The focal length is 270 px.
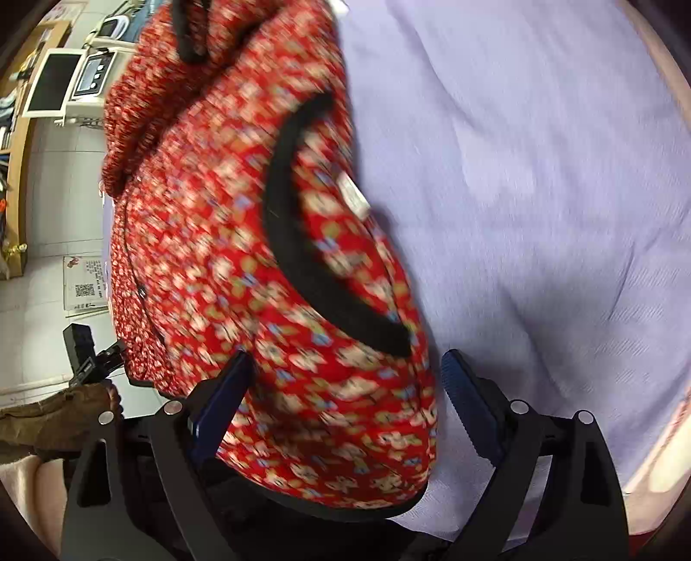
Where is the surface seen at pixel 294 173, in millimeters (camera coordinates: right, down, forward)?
(-21, -47, 107)

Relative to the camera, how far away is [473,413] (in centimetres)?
7.9

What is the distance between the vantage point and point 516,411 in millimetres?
64

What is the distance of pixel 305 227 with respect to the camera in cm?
10.7

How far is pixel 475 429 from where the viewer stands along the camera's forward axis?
76mm

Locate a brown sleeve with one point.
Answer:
[51, 410]

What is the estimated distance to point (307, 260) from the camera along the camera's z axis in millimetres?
106

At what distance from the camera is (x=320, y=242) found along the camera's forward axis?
106 mm

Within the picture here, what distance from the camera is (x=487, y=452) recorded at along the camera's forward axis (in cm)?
6.4

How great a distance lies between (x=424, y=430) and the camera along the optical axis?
10.9 centimetres

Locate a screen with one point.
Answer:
(74, 82)
